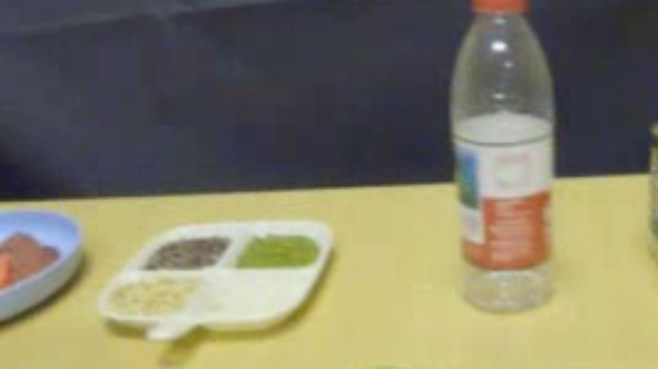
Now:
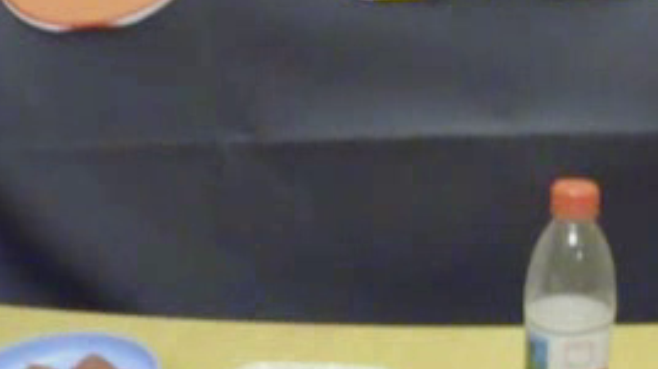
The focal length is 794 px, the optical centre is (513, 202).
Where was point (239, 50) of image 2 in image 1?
out of view
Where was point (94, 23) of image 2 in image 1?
out of view
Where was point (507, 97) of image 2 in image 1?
out of view
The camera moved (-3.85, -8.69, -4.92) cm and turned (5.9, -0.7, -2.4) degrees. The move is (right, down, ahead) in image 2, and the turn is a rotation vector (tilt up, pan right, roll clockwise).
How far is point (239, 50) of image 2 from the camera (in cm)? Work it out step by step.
In image 1: out of view, so can't triangulate
Depth by eye: about 83.2 cm
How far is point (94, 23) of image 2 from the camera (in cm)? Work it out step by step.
In image 1: out of view, so can't triangulate
Depth by eye: about 79.9 cm
